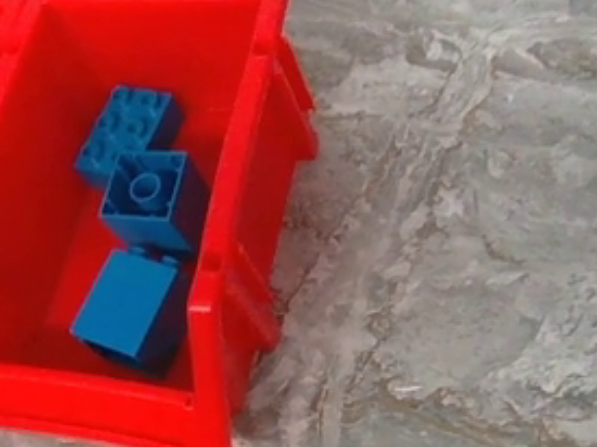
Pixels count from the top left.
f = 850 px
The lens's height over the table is 32 cm.
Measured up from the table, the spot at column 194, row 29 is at 6 cm.
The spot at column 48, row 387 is 5 cm above the table.
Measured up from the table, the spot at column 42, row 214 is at 3 cm.
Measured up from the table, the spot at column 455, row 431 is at 0 cm.
